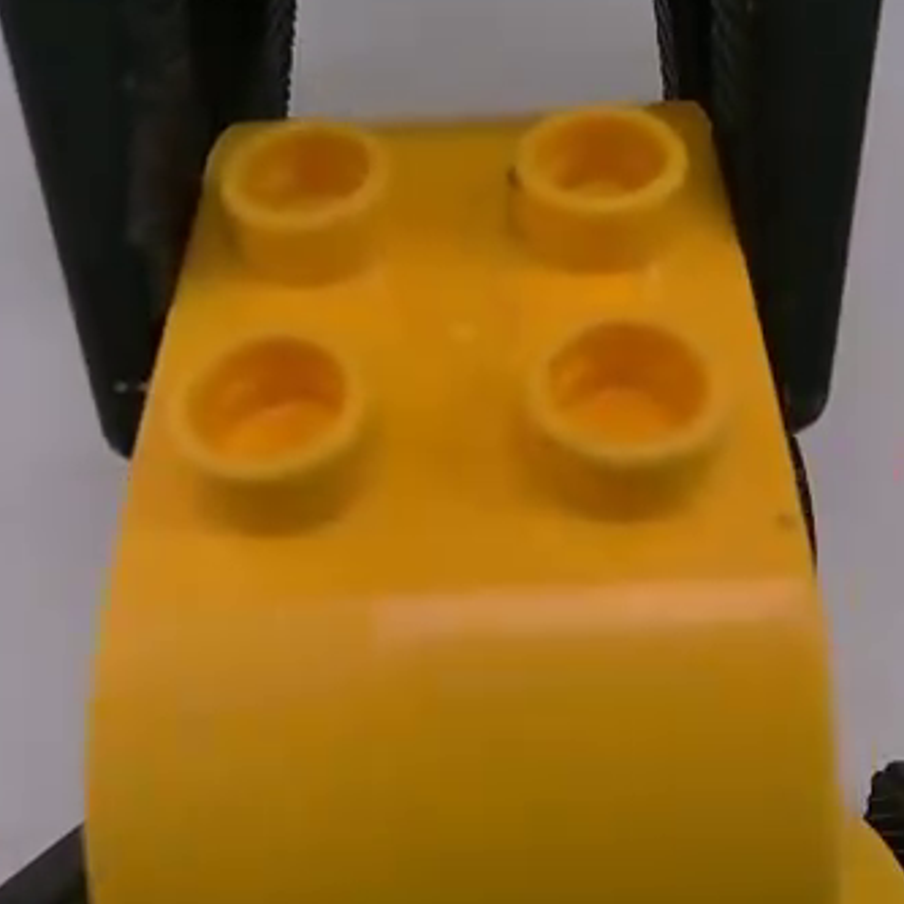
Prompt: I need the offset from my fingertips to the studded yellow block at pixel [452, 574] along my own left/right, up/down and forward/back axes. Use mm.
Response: Left by 4 millimetres; up by 46 millimetres; back by 29 millimetres

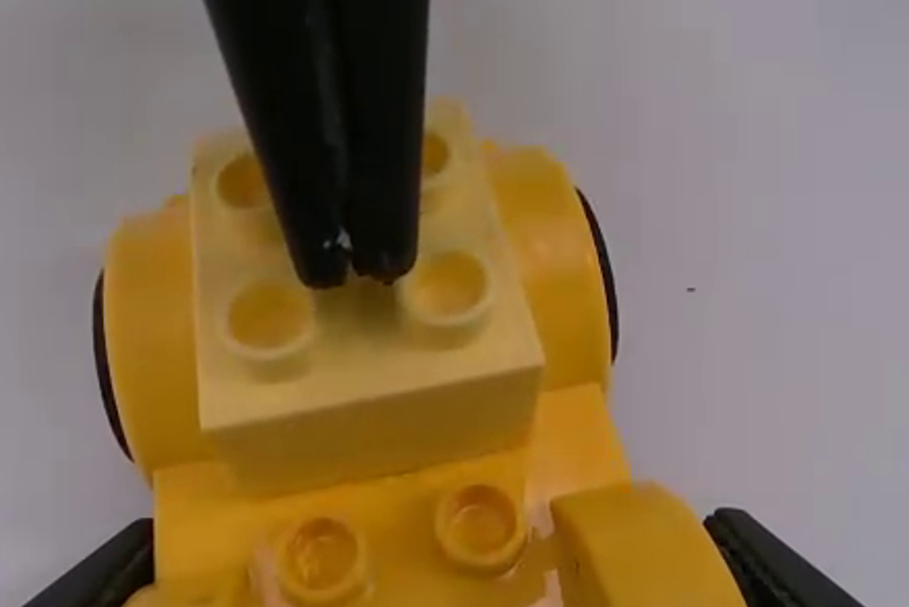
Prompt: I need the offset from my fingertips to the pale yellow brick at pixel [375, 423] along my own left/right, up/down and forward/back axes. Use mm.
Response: Left by 6 millimetres; up by 24 millimetres; back by 5 millimetres

